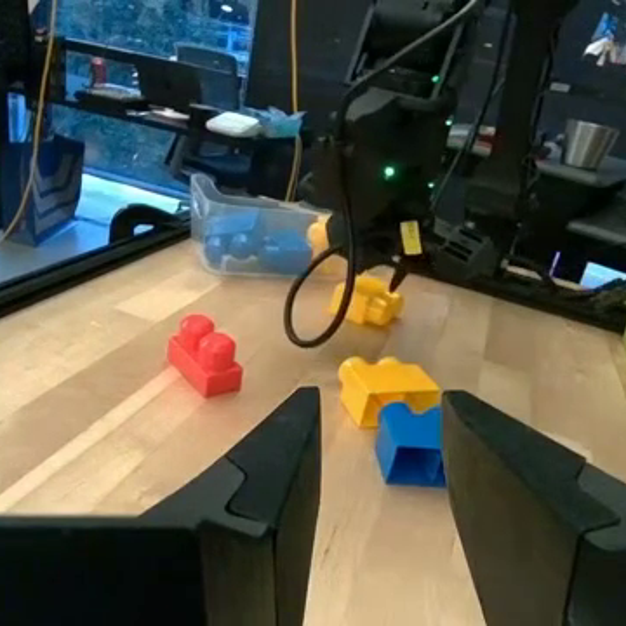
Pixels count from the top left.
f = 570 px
Which side of the blue brick at (409, 433), right or left from the camera's view, is farther from the red block at (200, 348) for a hand to reach in?
=> right
Would it be a mistake to describe the blue brick at (409, 433) as being to the right of the red block at (200, 348) in this photo?
=> no
